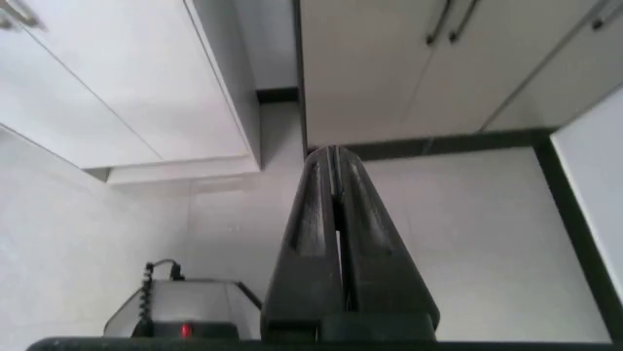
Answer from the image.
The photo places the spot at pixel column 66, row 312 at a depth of 101.2 cm.
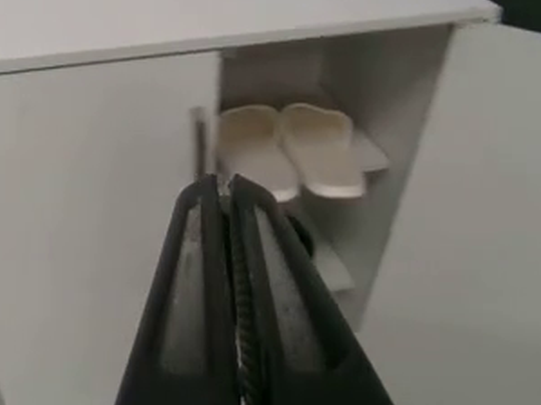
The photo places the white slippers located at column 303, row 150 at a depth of 63.2 cm.
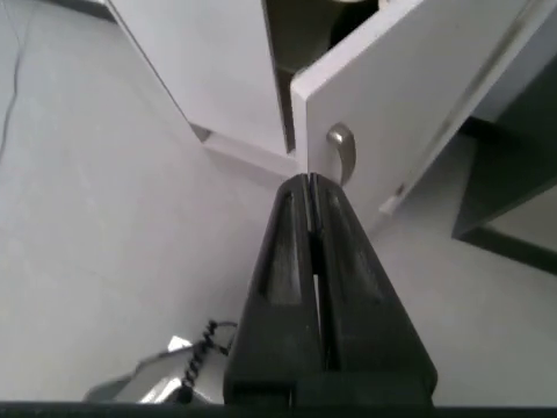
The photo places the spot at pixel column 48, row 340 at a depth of 105.7 cm.
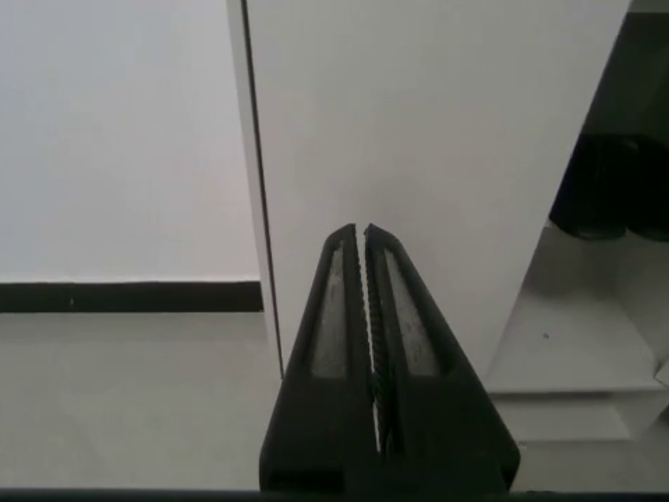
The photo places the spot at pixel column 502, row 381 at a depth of 52.9 cm.
